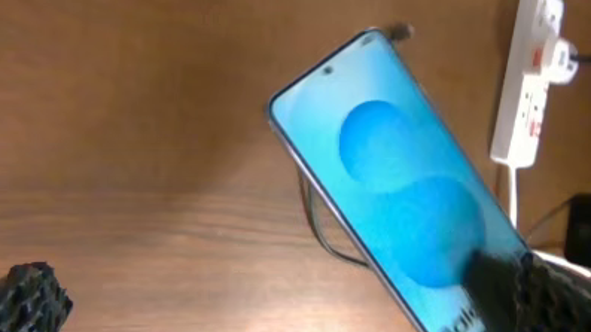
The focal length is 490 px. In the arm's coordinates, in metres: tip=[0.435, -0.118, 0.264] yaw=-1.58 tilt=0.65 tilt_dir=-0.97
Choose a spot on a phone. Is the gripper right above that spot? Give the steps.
Phone: at (368, 139)
Spot straight below the gripper: (76, 129)
Error right in the image ≈ 0.093 m
Error up in the image ≈ 0.012 m, after correcting for the viewing angle (in raw pixels, the point is below the landing spot)
Image right, in the arm's axes = (cos(yaw), sin(yaw)) = (cos(-1.58), sin(-1.58)) = (-0.009, -1.000)
Image up, in the arm's axes = (-sin(yaw), cos(yaw)) = (1.000, -0.009)
Move = error right × image right + error up × image up = 0.093 × (-0.009, -1.000) + 0.012 × (1.000, -0.009) = (0.011, -0.093) m
Goal = tip + move = (0.435, -0.118) + (0.011, -0.093) = (0.446, -0.211) m
Distance to move = √(0.011² + (-0.093)²) = 0.094 m
Lined up (within 0.02 m)? 0.094 ≥ 0.02, so no
